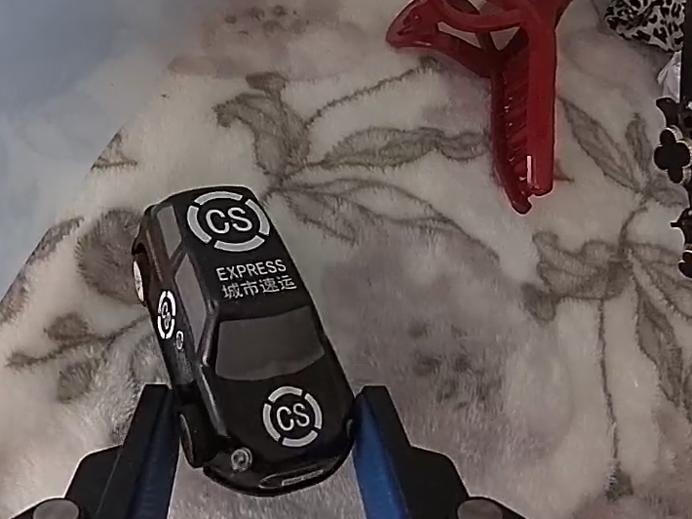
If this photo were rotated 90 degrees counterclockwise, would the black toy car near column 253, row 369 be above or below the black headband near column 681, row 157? Below.
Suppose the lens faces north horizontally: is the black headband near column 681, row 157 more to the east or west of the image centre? East.
